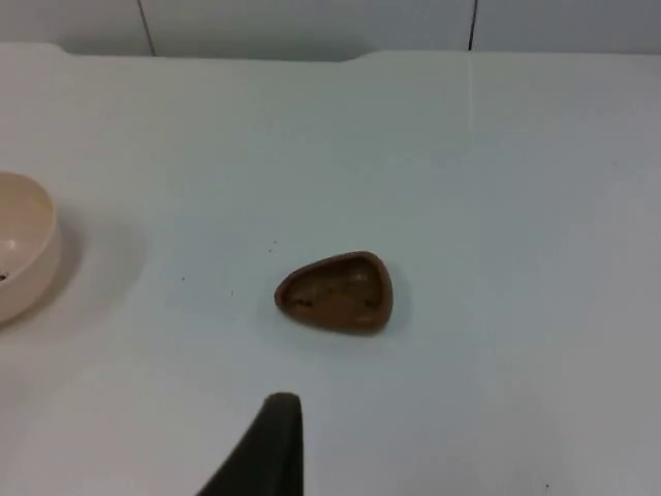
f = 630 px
Tell me the distance from the viewpoint to the brown cup. Tell me briefly.
Estimated at 51.3 cm.
Give me a length estimate for the brown cup. Tell me briefly.
Roughly 9.4 cm at its longest.
